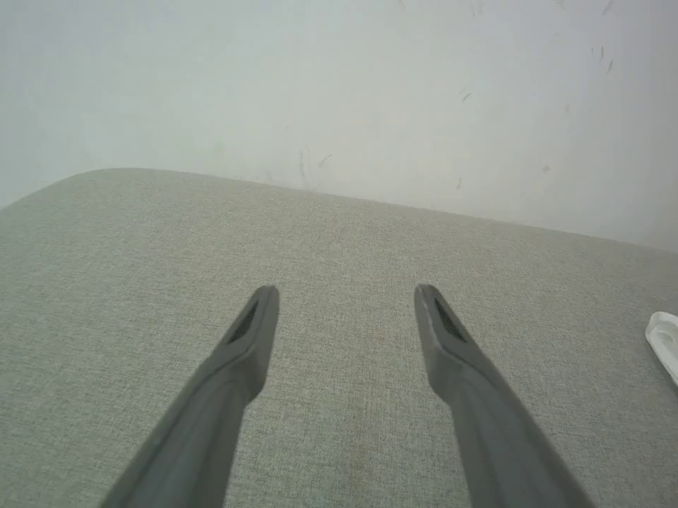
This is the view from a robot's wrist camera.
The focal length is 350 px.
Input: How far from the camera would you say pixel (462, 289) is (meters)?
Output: ~0.276 m
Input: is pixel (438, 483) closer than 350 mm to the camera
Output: yes
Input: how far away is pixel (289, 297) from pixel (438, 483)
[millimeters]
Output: ~149 mm
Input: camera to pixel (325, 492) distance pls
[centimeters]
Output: ~16.6 cm
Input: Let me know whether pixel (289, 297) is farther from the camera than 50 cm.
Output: no
